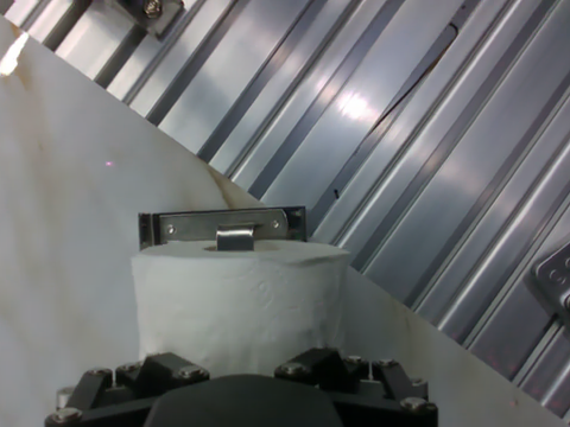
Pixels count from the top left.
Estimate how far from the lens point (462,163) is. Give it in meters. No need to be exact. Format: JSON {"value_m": 0.35}
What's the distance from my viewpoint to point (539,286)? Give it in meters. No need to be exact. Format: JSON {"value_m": 0.34}
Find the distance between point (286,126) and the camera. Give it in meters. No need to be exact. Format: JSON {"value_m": 0.34}
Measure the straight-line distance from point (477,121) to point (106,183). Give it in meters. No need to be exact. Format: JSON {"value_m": 0.24}
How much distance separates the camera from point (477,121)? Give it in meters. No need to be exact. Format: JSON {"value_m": 0.35}
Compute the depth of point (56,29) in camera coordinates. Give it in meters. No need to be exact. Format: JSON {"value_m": 0.33}
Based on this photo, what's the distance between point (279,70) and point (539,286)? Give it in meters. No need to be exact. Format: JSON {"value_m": 0.21}
